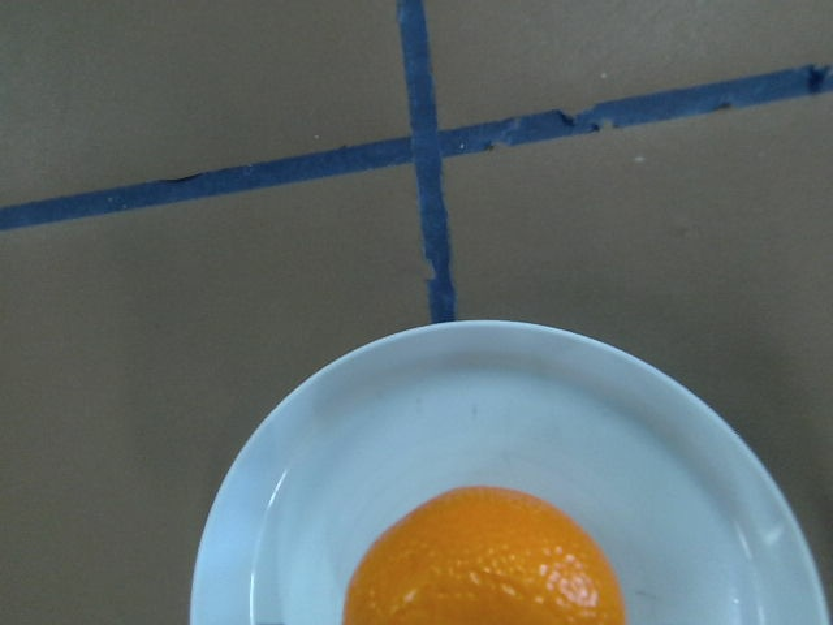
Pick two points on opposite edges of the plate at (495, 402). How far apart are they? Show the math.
Physical span ≈ 16.3 cm
Edges: (228, 473), (767, 473)
Span in the image = 767 - 228 = 539 px
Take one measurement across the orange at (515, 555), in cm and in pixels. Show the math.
Physical span ≈ 7.2 cm
Edges: (366, 555), (604, 555)
Span in the image = 604 - 366 = 238 px
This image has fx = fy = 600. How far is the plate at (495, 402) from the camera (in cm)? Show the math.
Distance from the camera = focal length × physical span / span in the image = 600 × 16.3 / 539 = 18.1 cm
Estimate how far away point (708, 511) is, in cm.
18.4
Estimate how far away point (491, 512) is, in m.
0.169
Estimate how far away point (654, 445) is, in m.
0.188
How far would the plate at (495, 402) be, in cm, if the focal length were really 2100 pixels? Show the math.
Distance from the camera = focal length × physical span / span in the image = 2100 × 16.3 / 539 = 63.5 cm
